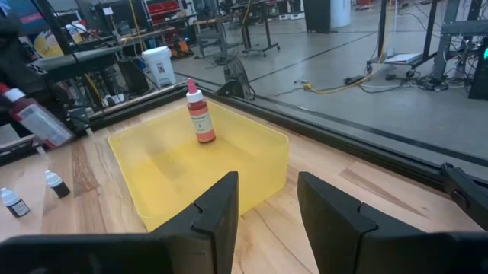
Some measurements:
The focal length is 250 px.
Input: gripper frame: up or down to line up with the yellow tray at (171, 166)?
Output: down
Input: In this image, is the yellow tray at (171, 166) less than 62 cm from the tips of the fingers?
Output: yes
